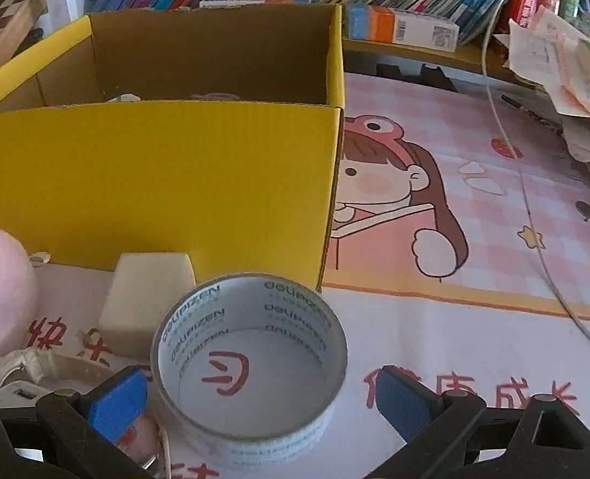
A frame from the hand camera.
**Question:** Looking at this photo, is the cream eraser block at 148,304 or point 358,34 farther from where the picture was taken?
**Answer:** Point 358,34.

**Question:** Tell me the distance from the viewpoint to the white watch at 39,375. Don't use digits.
**Answer:** Sixteen centimetres.

**Question:** Is point 510,239 set back farther from the camera than point 42,362?
**Answer:** Yes.

